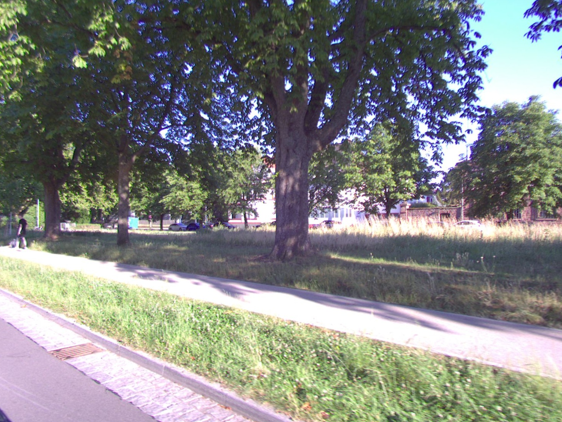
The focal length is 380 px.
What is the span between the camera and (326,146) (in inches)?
438

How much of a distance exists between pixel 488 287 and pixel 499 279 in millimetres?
1309

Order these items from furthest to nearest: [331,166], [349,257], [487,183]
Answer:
[487,183]
[331,166]
[349,257]

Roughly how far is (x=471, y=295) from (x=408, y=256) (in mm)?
7855

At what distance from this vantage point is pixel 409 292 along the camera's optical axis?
7.08 m

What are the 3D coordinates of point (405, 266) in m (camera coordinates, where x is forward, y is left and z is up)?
(10.53, -3.49, -1.50)

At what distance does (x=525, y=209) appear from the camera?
30366mm

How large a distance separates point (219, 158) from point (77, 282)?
1177 centimetres

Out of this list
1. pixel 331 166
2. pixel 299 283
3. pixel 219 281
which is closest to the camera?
pixel 299 283

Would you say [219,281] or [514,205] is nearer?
[219,281]

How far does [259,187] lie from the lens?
4984cm

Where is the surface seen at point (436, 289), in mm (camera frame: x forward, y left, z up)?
(7172, -2955, -1461)

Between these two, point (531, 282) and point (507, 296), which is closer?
point (507, 296)

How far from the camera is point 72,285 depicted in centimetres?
969

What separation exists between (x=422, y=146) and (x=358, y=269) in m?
4.95

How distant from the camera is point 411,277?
8537 mm

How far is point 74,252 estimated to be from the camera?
20292 mm

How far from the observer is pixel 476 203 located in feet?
94.2

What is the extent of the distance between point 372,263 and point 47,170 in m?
19.5

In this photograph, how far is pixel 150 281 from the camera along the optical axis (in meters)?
10.7

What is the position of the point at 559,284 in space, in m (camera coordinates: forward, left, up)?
(7.42, -5.52, -1.41)

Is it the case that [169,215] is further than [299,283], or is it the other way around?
[169,215]

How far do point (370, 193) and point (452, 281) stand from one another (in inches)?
1026
